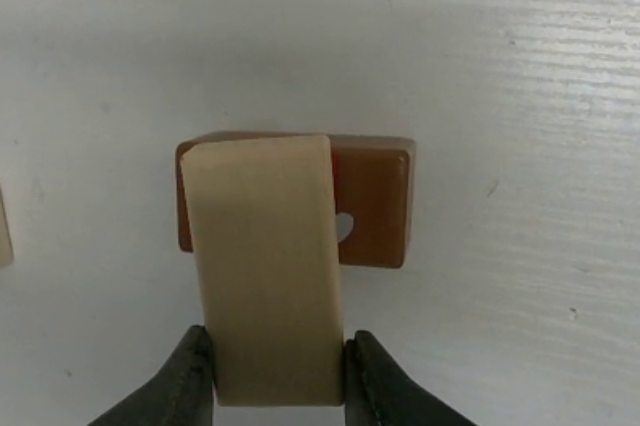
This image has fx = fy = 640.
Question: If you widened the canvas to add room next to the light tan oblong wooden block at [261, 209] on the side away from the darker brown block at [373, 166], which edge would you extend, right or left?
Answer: left

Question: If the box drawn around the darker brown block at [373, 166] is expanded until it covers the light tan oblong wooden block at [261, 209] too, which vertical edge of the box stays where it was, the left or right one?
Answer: right

